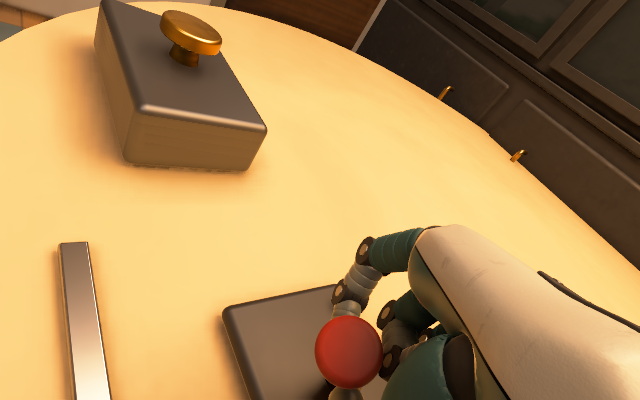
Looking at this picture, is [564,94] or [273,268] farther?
[564,94]

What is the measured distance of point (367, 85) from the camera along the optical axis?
890mm

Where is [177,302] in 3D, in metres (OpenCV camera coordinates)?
(-0.094, 0.068, 0.234)

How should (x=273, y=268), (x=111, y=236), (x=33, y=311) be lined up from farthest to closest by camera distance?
1. (x=273, y=268)
2. (x=111, y=236)
3. (x=33, y=311)

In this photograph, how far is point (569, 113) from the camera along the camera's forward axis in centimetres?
109.4

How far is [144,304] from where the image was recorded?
0.222 m

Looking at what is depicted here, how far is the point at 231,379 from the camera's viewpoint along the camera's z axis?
216 mm

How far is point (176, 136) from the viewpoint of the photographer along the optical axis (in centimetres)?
29.4

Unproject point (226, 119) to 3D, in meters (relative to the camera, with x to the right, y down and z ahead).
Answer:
(-0.083, -0.071, 0.312)

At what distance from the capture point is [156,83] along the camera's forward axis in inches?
11.61

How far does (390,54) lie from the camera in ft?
5.168

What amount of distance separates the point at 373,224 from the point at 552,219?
2.232ft

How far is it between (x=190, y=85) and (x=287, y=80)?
33.2cm

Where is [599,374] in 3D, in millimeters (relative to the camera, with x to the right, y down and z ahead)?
(48, 30, 61)

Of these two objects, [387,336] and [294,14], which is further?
[294,14]

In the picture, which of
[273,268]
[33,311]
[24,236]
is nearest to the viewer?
[33,311]

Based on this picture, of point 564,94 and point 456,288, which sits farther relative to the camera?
point 564,94

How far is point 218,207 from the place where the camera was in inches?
12.42

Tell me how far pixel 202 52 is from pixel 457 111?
1.211 metres

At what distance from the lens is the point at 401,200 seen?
1.694 feet

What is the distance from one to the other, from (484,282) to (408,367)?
0.031 metres

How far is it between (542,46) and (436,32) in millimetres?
416

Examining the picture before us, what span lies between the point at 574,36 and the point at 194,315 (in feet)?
4.415
